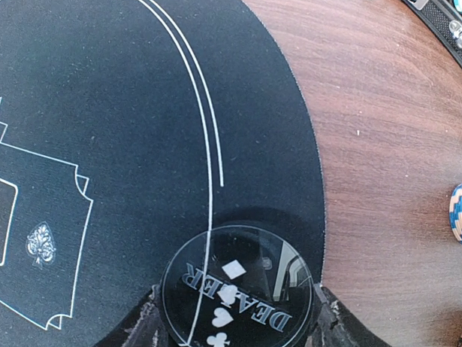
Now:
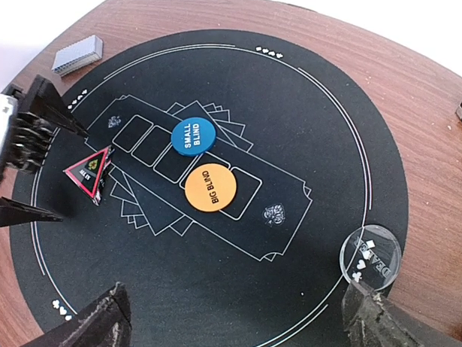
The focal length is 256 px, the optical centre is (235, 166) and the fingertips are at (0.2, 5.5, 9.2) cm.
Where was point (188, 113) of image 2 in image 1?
out of view
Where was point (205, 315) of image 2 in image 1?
out of view
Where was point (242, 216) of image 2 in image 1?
[5, 257]
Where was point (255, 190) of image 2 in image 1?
[11, 207]
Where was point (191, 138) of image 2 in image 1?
out of view
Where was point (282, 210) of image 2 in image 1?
[48, 234]
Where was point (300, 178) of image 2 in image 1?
[68, 161]
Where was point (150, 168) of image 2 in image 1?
out of view
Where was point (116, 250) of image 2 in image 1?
out of view
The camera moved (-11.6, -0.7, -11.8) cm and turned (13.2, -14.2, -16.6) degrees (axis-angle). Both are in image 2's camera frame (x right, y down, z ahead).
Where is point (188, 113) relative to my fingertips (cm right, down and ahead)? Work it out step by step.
In image 1: out of view, so can't triangulate
Depth ≈ 28.8 cm
Right of the camera ≈ -5.4 cm
Down from the camera ≈ -6.1 cm
From the fingertips = (right, down, depth) - fingertips = (-5.4, -6.1, 28.8) - (0.2, 5.5, 9.2) = (-5.6, -11.6, 19.6) cm
Would closing now pinch that exact spot? no
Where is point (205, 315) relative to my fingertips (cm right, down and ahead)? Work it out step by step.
In image 1: out of view, so can't triangulate
Depth ≈ 18.7 cm
Right of the camera ≈ -2.5 cm
Down from the camera ≈ 12.4 cm
From the fingertips = (right, down, depth) - fingertips = (-2.5, 12.4, 18.7) - (0.2, 5.5, 9.2) = (-2.7, 6.9, 9.5) cm
Would closing now pinch that exact spot? no
